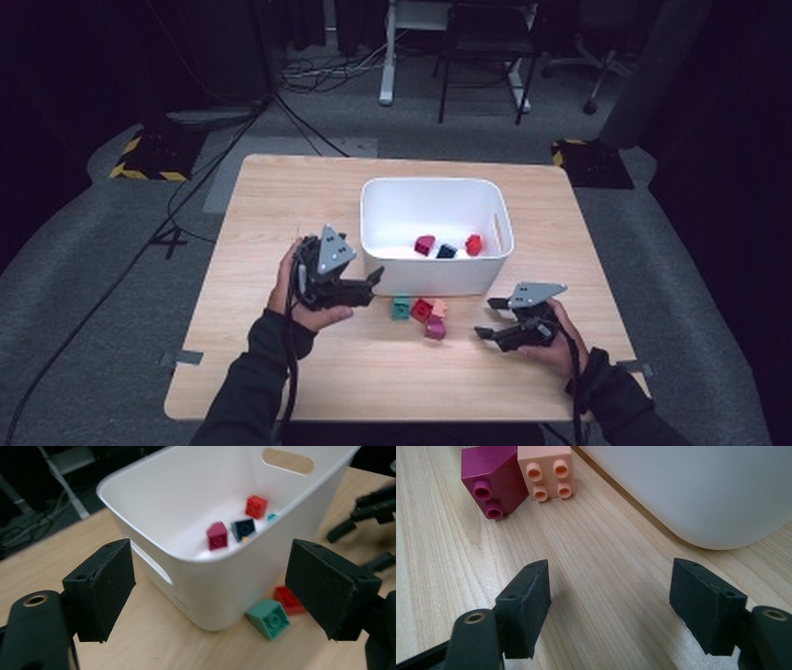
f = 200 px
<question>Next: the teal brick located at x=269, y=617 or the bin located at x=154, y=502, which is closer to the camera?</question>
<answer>teal brick</answer>
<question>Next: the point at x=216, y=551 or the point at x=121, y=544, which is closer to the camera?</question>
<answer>point at x=121, y=544</answer>
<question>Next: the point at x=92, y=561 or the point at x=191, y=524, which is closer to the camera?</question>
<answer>point at x=92, y=561</answer>
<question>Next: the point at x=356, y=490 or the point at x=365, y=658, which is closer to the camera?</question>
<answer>point at x=365, y=658</answer>
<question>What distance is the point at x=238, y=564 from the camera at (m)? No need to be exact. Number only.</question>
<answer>0.15</answer>
